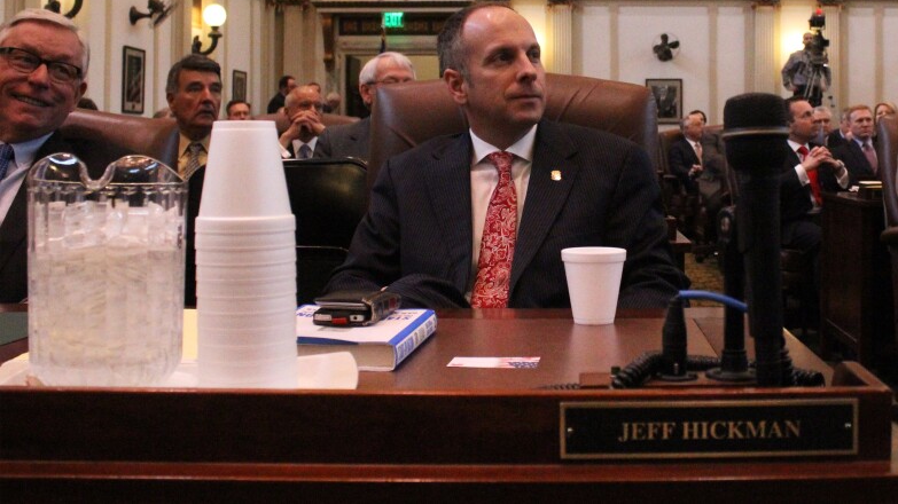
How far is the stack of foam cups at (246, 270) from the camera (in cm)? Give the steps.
Edges: (246, 121), (246, 387)
True size ≈ 22.4 cm
Size in the image = 387 − 121 = 266 px
Focal length ≈ 970 px
Depth = focal length × true size ÷ size in the image = 970 × 22.4 ÷ 266 = 81.7 cm
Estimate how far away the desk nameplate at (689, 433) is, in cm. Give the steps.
Edges: (558, 431), (858, 427)
True size ≈ 22.7 cm
Size in the image = √((858 − 558)² + (431 − 427)²) = 300 px
Depth = focal length × true size ÷ size in the image = 970 × 22.7 ÷ 300 = 73.4 cm
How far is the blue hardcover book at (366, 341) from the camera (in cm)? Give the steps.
Edges: (296, 328), (434, 334)
True size ≈ 15.0 cm
Size in the image = √((434 − 296)² + (334 − 328)²) = 138 px
Depth = focal length × true size ÷ size in the image = 970 × 15.0 ÷ 138 = 105.4 cm
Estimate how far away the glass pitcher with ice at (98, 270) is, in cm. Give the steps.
Edges: (124, 156), (124, 387)
True size ≈ 20.2 cm
Size in the image = 387 − 156 = 231 px
Depth = focal length × true size ÷ size in the image = 970 × 20.2 ÷ 231 = 84.8 cm
